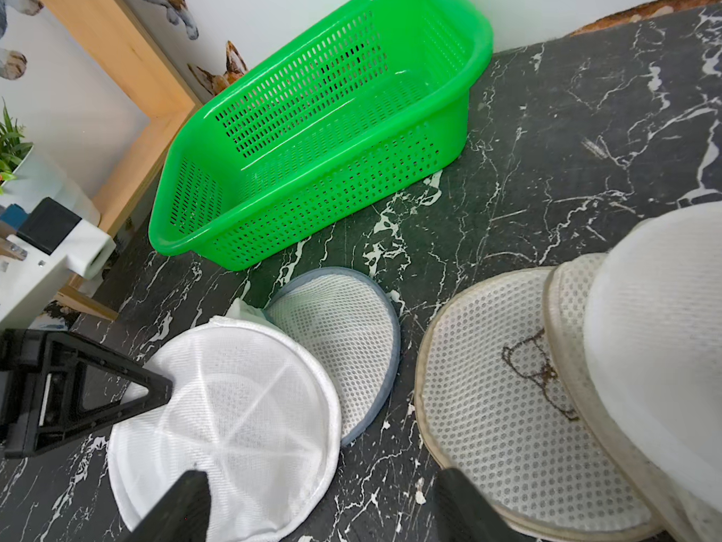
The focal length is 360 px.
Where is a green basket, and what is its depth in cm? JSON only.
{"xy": [342, 120], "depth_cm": 50.0}
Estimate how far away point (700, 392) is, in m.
0.17
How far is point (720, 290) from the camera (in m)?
0.18
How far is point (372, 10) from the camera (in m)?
0.44
